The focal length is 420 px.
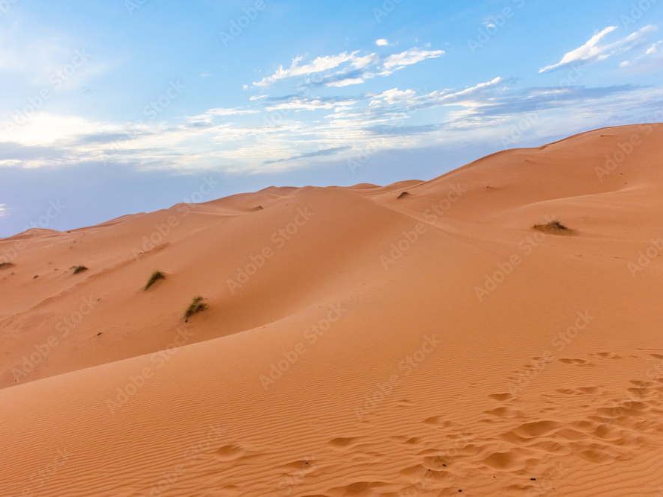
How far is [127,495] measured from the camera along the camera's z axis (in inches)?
140

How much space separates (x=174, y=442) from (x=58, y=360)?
361 inches

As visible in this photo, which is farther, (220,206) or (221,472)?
(220,206)

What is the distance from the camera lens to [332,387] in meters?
5.40

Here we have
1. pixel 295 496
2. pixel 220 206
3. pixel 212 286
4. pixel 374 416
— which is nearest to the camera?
pixel 295 496

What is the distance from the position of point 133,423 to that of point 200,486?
164 cm

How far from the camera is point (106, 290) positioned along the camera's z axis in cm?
1584

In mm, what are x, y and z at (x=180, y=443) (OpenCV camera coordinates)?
(-1506, 1955, 4272)

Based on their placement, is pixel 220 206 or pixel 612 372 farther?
pixel 220 206

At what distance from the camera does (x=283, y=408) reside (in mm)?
4885

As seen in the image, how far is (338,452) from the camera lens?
13.0 feet

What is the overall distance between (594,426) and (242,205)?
124 ft

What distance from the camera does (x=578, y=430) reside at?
13.5 ft

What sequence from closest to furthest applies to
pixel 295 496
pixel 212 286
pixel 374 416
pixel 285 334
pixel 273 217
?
1. pixel 295 496
2. pixel 374 416
3. pixel 285 334
4. pixel 212 286
5. pixel 273 217

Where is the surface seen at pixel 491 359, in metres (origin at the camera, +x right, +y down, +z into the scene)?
(2.30, 1.60, 6.07)

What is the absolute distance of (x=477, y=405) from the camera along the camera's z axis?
15.6 ft

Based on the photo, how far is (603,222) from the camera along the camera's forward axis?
18256 mm

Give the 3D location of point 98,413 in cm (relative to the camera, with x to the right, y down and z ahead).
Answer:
(-280, 199, 516)

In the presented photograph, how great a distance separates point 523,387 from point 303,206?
47.3 feet

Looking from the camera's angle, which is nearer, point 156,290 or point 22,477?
point 22,477

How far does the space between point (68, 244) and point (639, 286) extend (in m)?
28.4

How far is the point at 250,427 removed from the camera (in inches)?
177

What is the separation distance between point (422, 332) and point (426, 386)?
1840mm
